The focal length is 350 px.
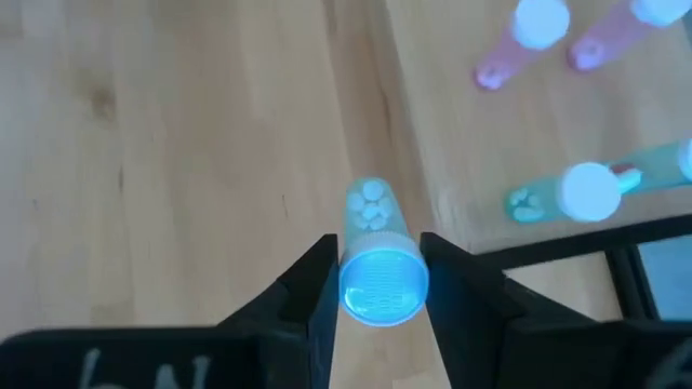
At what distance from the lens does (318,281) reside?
7.4 cm

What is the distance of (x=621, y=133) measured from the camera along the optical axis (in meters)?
0.228

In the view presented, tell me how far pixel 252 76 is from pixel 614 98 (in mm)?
330

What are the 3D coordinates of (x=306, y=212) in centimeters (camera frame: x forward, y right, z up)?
(36.5, -4.1, -2.2)

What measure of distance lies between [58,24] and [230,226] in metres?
0.310

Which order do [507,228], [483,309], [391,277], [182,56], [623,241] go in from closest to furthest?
1. [483,309]
2. [391,277]
3. [623,241]
4. [507,228]
5. [182,56]

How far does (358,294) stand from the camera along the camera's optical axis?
0.317 ft

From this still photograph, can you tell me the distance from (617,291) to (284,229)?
348 mm

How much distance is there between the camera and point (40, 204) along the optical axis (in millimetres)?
364

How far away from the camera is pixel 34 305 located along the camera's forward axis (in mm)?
350

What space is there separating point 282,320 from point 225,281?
0.324 metres

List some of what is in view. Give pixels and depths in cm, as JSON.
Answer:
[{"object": "pale green vial", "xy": [381, 269], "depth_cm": 9.3}]

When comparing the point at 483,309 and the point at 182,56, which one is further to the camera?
the point at 182,56

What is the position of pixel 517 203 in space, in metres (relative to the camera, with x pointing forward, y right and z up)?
(0.213, 0.105, -0.008)

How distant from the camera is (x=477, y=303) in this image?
2.64 inches

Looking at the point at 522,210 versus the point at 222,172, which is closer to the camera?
the point at 522,210

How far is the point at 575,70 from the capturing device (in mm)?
234

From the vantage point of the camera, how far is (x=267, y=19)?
1.302 ft
